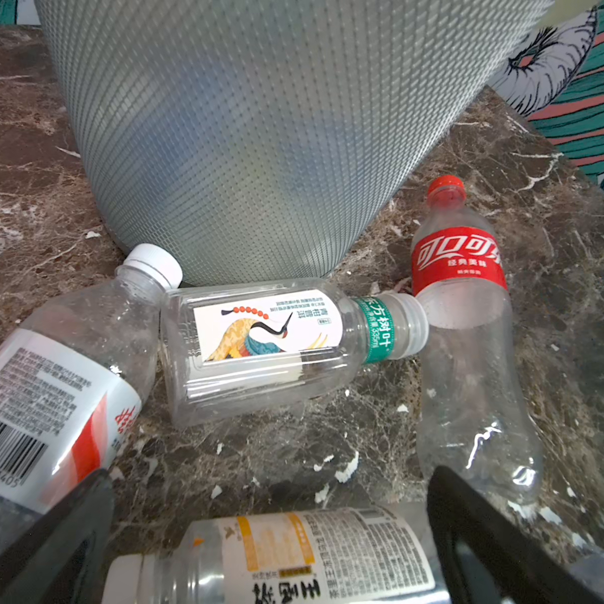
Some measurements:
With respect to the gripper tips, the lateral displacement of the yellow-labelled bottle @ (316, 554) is 2.0cm to the right.
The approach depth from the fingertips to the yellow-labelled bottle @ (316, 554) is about 1.4cm.
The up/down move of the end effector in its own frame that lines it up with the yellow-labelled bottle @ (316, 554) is 5.8cm down.
